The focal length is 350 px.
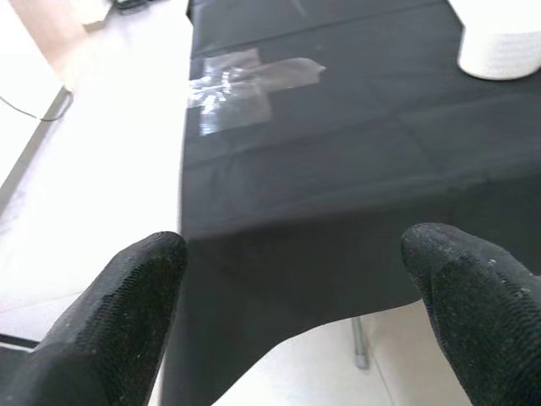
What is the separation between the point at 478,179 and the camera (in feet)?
0.701

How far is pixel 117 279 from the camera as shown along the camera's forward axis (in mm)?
71

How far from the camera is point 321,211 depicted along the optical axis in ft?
0.713

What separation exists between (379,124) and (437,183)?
0.068 meters

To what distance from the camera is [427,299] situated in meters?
0.086

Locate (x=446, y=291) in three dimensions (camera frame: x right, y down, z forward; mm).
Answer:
(39, 20, 78)

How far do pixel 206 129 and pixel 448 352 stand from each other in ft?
0.862

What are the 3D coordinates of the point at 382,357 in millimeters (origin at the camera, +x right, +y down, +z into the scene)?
(281, 402, 886)

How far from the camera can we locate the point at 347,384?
2.792 feet

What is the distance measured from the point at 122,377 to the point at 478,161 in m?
0.235

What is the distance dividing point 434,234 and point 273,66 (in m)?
0.313

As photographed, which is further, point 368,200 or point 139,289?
point 368,200

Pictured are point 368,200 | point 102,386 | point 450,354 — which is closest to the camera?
point 102,386

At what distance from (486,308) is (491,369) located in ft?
0.036

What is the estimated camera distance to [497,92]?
264 millimetres

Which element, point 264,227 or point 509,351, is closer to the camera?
point 509,351

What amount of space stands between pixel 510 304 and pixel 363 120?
0.732ft

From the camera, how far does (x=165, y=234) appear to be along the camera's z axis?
0.318 feet

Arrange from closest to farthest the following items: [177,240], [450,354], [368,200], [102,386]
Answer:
[102,386]
[450,354]
[177,240]
[368,200]

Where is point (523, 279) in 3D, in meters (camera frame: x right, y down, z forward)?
(0.046, 0.014, 0.064)

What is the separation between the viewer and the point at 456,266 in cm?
7.4

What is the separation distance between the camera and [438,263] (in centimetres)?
8.1

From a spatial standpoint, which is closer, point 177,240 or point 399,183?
point 177,240
